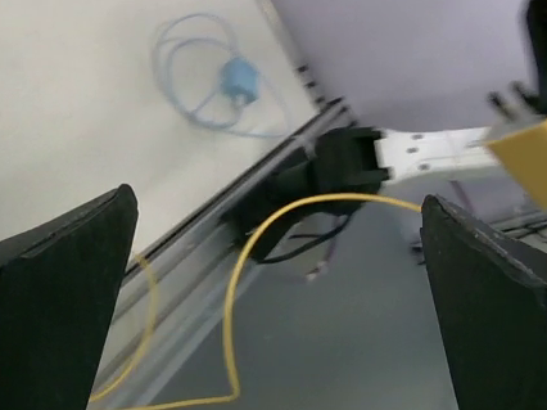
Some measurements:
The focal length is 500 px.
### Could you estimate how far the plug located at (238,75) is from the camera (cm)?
roughly 62.4 cm

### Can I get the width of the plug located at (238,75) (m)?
roughly 0.046 m

